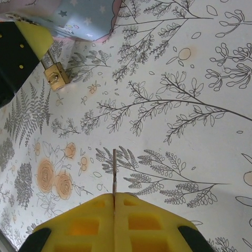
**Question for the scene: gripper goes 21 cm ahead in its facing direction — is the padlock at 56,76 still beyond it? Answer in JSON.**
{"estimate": false}

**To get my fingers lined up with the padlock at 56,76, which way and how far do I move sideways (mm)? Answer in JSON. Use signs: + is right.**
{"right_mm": -62}

